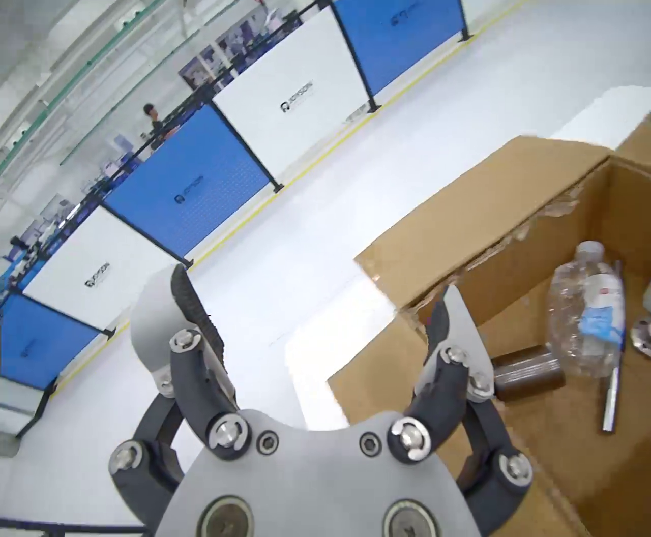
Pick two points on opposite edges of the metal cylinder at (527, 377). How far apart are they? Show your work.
Real size ~ 5.2 cm
Opposite edges: (520, 350), (532, 394)
Size in pixels = sqrt((532 - 520)**2 + (394 - 350)**2) = 46 px
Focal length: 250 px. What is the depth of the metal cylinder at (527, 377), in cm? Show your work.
Depth = focal length * real size / size in pixels = 250 * 5.2 / 46 = 28.3 cm
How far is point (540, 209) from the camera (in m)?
0.26
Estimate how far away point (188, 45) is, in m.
6.10
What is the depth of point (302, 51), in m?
2.20
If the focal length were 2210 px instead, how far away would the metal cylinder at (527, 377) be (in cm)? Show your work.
Depth = focal length * real size / size in pixels = 2210 * 5.2 / 46 = 249.8 cm
